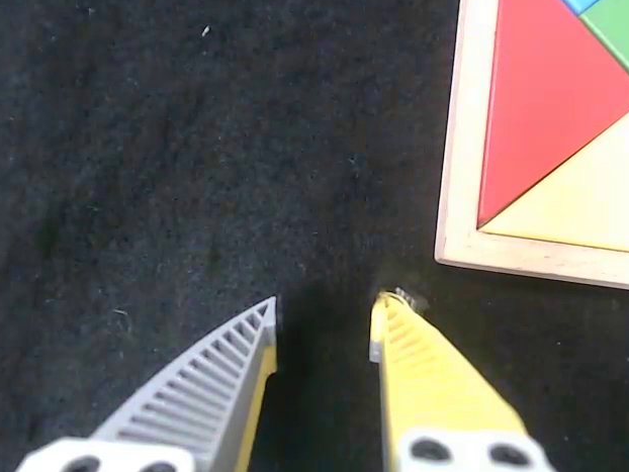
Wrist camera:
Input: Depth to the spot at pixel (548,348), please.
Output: 139 mm.
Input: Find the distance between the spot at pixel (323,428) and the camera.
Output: 135 mm.
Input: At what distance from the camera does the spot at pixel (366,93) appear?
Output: 144 mm.
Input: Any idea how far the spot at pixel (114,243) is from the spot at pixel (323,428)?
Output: 82 mm.
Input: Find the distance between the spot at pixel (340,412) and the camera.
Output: 136 mm.
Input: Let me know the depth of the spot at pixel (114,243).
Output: 138 mm.
